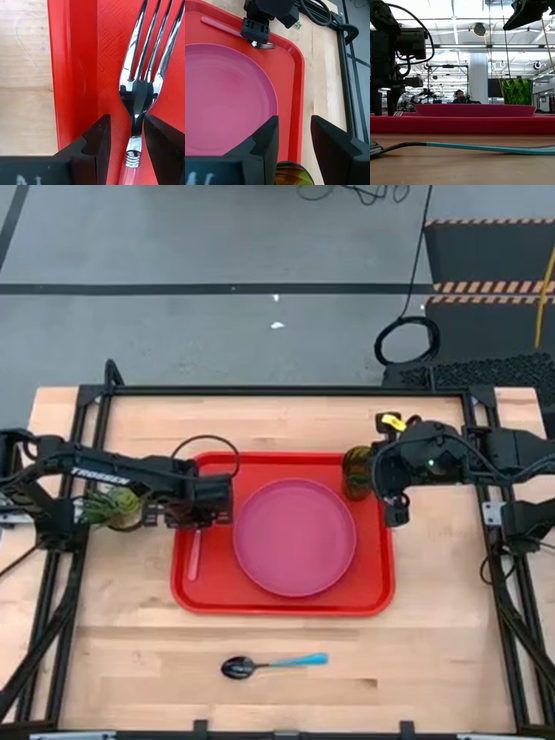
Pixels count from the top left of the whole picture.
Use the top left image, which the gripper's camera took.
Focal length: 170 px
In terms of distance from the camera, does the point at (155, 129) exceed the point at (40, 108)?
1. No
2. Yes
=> 1.
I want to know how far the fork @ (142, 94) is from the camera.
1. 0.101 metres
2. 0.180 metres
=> 1.
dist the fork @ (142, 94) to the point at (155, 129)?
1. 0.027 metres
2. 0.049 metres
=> 1.
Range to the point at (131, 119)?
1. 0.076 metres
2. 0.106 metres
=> 2.
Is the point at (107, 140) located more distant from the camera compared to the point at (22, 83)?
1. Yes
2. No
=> 2.
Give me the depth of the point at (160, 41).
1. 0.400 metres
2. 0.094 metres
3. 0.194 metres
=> 2.
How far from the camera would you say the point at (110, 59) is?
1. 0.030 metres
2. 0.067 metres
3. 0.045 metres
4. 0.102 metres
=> 4.
